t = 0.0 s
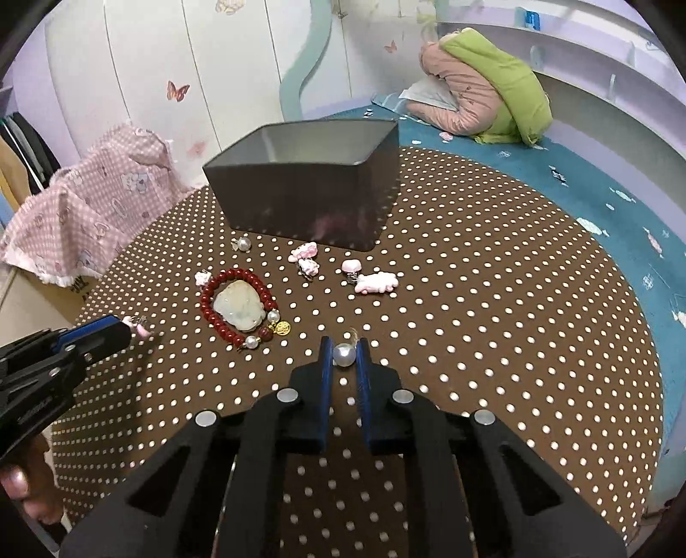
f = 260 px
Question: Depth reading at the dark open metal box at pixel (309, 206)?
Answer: 17.4 cm

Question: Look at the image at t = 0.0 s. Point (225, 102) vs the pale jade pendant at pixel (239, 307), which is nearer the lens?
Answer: the pale jade pendant at pixel (239, 307)

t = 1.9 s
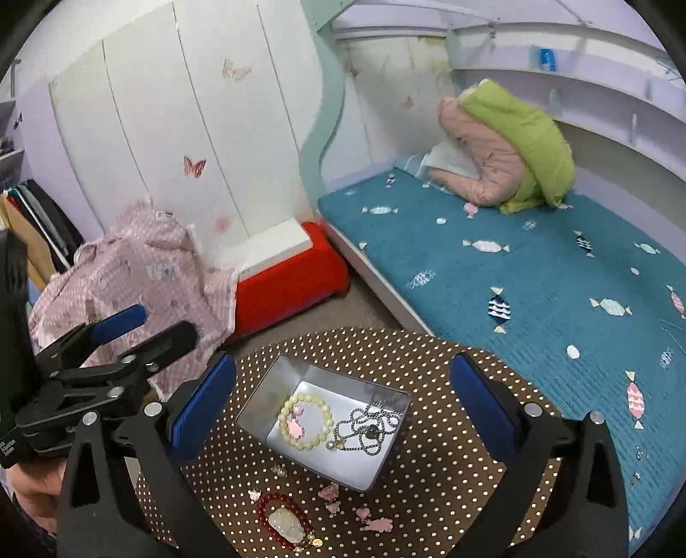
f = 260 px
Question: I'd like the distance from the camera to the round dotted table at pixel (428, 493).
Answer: 17.7 cm

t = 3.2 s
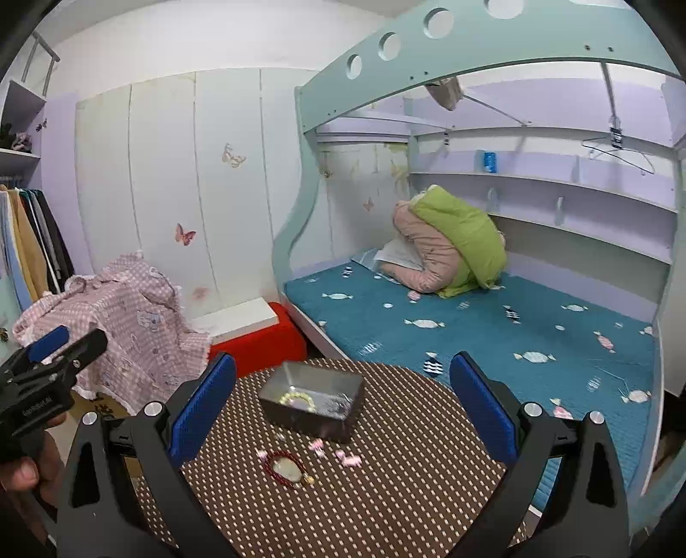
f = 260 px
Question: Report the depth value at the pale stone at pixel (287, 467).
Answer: 29.3 cm

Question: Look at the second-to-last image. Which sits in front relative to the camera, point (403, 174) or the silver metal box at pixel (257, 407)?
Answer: the silver metal box at pixel (257, 407)

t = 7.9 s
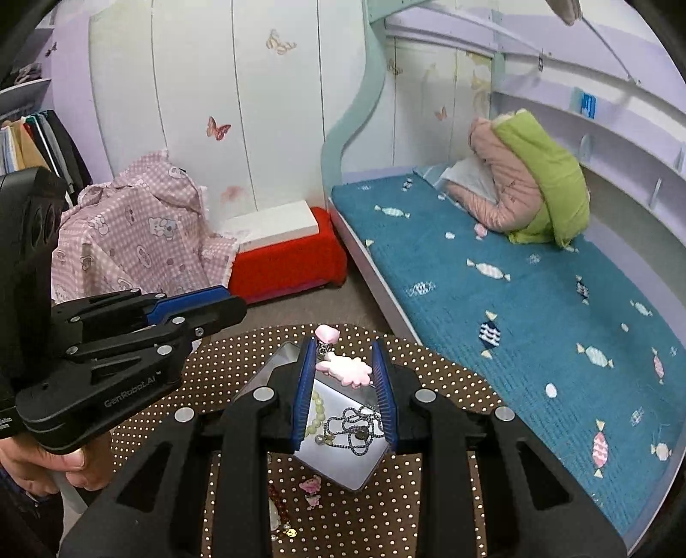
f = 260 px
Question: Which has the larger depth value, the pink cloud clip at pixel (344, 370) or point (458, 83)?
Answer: point (458, 83)

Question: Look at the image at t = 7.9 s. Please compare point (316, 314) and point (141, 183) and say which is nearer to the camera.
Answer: point (141, 183)

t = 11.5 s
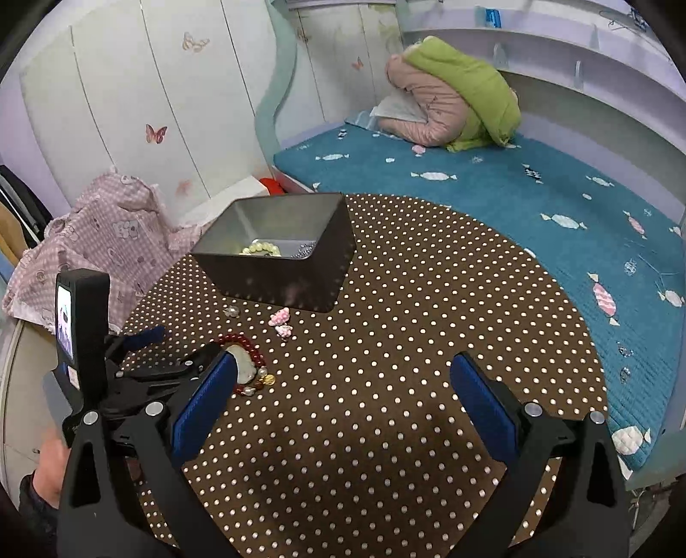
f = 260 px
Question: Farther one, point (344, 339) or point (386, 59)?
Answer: point (386, 59)

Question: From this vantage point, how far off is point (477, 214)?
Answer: 70.2 cm

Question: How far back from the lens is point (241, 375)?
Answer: 20.3 cm

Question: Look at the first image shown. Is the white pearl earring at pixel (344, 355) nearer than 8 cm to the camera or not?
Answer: no

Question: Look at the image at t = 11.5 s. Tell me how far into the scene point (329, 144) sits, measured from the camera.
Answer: 127.3 cm

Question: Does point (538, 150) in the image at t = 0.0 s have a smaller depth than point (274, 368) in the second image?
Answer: no

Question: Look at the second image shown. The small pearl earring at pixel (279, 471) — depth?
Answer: 21.9 cm

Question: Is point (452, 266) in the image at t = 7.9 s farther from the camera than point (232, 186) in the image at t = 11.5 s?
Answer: no

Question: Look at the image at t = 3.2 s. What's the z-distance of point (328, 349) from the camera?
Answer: 114.7 cm

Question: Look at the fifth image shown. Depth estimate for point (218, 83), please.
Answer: 94.9 cm

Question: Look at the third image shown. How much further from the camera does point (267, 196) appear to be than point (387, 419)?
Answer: 108.6 cm

